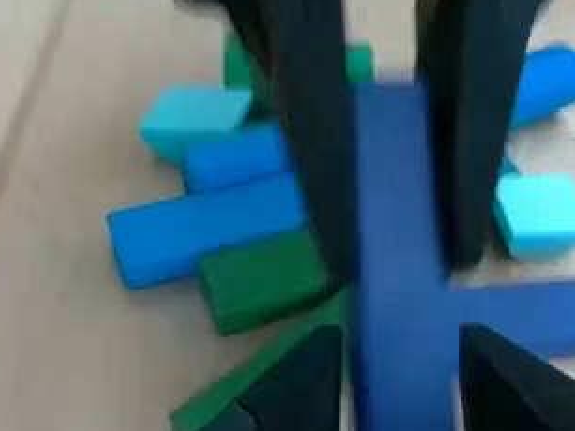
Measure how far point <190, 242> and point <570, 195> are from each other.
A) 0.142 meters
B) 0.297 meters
A) 0.142 meters
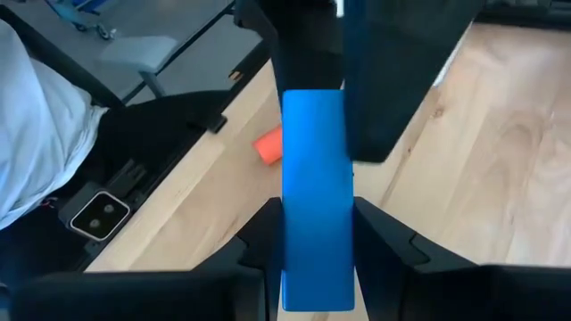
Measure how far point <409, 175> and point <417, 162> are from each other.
0.016 meters
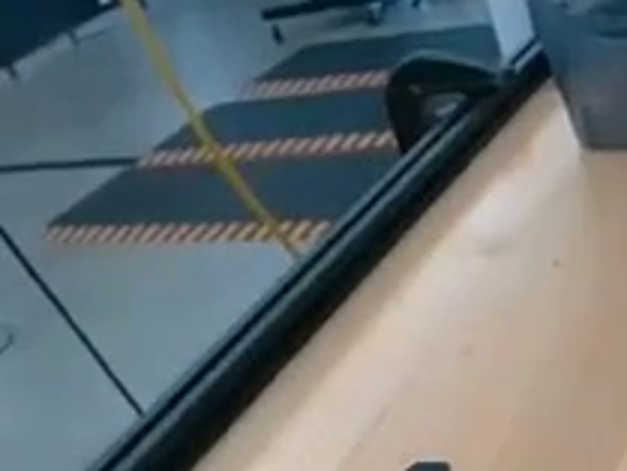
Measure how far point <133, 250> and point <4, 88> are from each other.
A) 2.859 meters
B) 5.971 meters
A) 2.859 meters
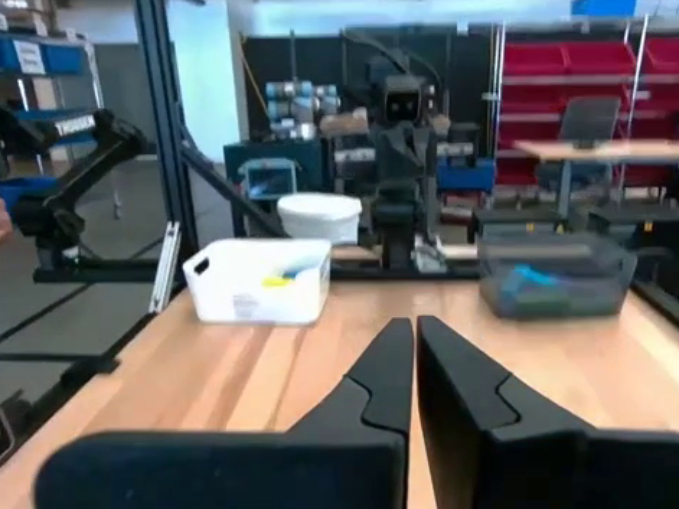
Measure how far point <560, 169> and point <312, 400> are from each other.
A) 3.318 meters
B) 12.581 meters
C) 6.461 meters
A) 3.318 meters
